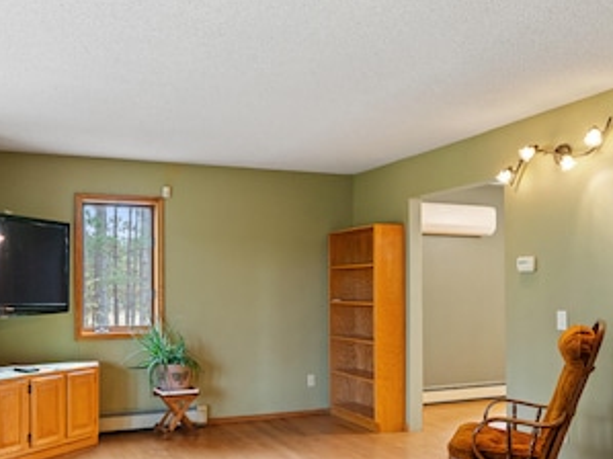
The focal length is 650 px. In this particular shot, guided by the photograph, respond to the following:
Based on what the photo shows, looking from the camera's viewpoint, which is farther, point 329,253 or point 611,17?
point 329,253

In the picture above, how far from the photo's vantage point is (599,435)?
153 inches

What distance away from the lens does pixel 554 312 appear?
426 centimetres

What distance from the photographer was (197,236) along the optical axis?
19.9 feet

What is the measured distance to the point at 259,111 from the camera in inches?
171

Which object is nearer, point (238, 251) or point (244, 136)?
point (244, 136)

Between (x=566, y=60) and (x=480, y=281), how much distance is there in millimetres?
4578

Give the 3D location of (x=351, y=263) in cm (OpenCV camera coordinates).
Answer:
(43, 34, 633)

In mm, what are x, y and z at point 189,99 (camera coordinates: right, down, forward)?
(-726, -795, 4041)

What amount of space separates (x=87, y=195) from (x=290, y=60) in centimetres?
300

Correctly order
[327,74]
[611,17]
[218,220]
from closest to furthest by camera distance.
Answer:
[611,17] → [327,74] → [218,220]

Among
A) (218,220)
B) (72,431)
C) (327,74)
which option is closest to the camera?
(327,74)

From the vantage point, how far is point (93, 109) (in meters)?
4.24

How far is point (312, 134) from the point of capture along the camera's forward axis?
4.99 meters

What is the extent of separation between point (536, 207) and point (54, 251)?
3.72 meters

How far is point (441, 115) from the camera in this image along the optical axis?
4472 millimetres

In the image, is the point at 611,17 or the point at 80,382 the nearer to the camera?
the point at 611,17

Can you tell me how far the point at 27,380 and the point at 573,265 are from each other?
3.84m

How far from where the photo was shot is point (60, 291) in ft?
17.3

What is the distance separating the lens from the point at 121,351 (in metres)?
5.68

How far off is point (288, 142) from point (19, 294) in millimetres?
2403

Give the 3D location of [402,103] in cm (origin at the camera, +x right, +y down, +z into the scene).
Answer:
(60, -78, 417)

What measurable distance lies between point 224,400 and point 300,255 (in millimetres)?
1620
